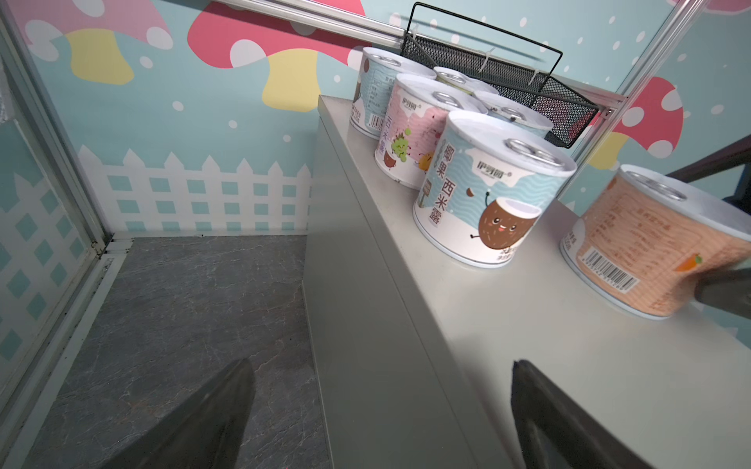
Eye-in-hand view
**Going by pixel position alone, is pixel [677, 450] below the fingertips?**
Yes.

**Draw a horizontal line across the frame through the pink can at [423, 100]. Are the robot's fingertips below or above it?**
The robot's fingertips appear below the pink can at [423, 100] in the frame.

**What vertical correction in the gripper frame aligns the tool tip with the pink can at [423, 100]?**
You'd move 7.9 cm up.

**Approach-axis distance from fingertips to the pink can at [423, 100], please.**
Roughly 13.1 cm.

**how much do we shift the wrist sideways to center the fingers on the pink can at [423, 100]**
Approximately 3.1 cm right.

